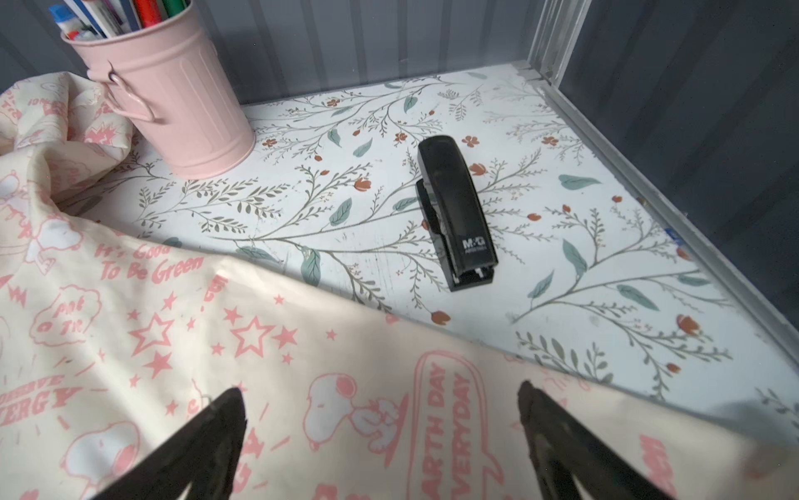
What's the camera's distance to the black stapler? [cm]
18.5

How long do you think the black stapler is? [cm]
10.8

